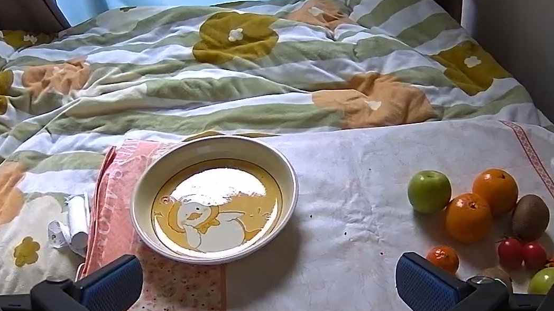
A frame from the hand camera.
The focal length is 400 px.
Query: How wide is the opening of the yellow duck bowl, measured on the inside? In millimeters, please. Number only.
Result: 187
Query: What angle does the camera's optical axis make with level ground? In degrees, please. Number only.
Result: 43
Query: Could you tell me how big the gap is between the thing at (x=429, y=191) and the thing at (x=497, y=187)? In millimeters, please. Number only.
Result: 37
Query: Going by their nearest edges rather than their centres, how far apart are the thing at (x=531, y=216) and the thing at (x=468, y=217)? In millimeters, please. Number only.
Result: 33
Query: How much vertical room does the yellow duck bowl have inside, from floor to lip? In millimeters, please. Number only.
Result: 28
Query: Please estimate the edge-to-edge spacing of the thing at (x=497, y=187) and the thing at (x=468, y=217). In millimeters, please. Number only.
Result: 19
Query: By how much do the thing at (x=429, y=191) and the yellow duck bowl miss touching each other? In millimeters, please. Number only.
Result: 130
